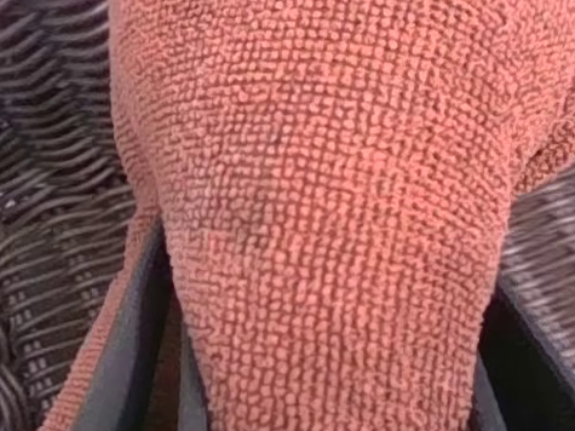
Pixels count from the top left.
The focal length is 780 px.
depth at the folded reddish-brown terry towel at column 344, row 85: 8cm
the surface at column 159, row 260 distance from viewpoint: 10cm
farther from lens, the surface at column 103, row 97 or the surface at column 524, row 87: the surface at column 103, row 97
range to the surface at column 165, row 19: 9cm
camera range to the surface at column 199, row 213: 8cm
